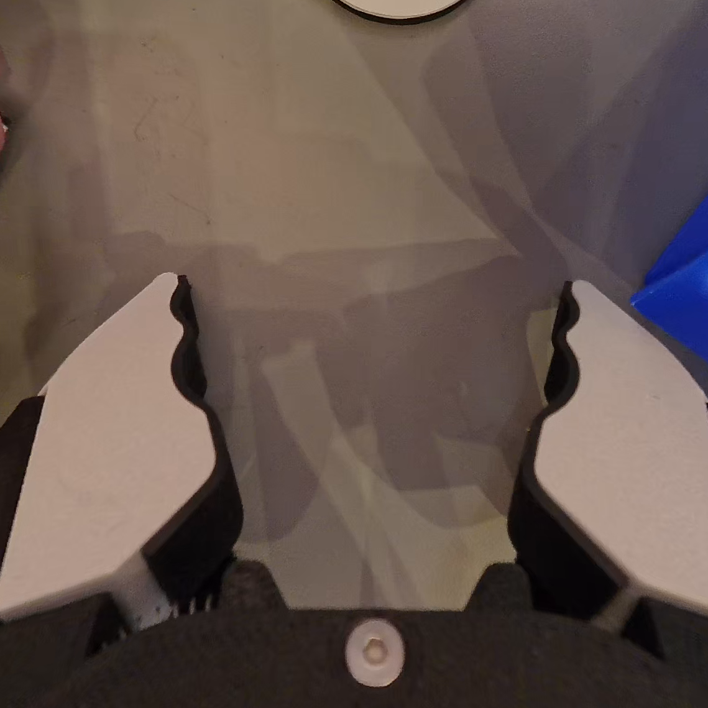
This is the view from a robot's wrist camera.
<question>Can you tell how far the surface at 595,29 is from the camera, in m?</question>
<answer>0.144m.</answer>
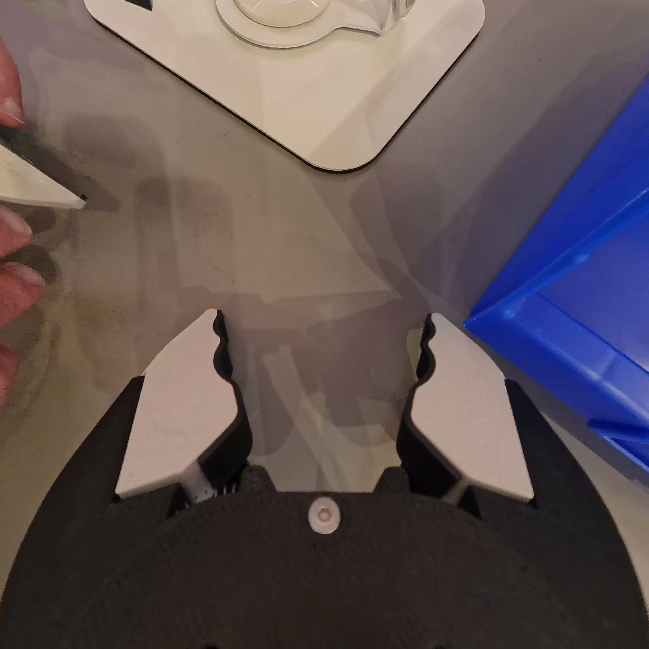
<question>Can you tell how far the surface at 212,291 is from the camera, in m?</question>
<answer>0.146m.</answer>
